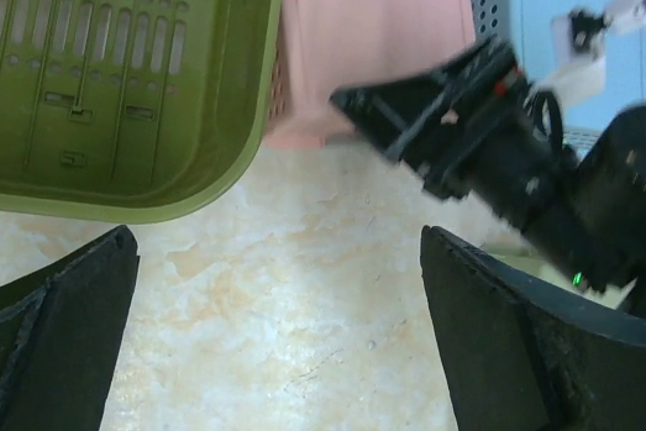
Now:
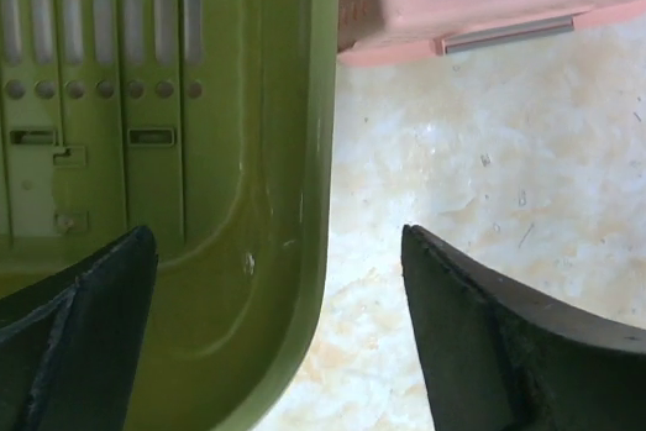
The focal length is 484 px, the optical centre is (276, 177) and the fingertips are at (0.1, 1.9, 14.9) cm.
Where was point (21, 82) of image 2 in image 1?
[60, 64]
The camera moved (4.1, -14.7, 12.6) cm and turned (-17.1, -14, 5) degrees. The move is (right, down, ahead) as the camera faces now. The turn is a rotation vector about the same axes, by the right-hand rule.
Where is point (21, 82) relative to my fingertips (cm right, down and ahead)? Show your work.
Same point in image 1: (60, 64)
Lens distortion: small
Corrected for the turn = (60, 64) rotated by (17.1, 14, -5) degrees = (159, -73)
Shift in y = -73 - 82 = -155 px
Pixels from centre = -73 - 177 = -250 px
Depth = (focal length * move down - pixels from centre * move ahead) / shift = (484 * (-14.7) - (-250) * 12.6) / (-155) = (-7114.8 - (-3150)) / (-155) = -3964.8 / (-155) = 25.6 cm
Right of the camera ≈ -13.7 cm
Down from the camera ≈ -5.1 cm
From the fingertips = (right, down, depth) - fingertips = (-13.7, -5.1, 25.6) - (0.1, 1.9, 14.9) = (-13.8, -7.0, 10.7) cm
Between the fingers? no
